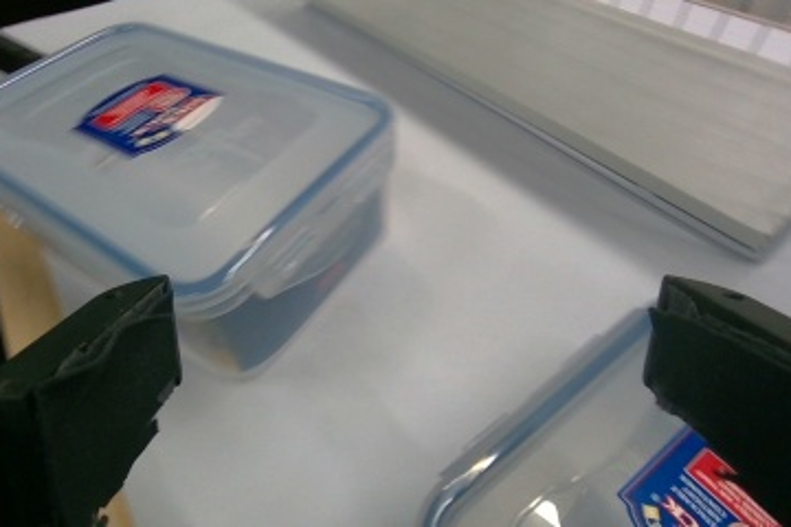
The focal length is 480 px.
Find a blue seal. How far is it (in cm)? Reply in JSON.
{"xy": [168, 154], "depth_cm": 18.5}
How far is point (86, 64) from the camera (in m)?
0.231
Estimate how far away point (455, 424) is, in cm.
18.2
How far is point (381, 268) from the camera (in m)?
0.233
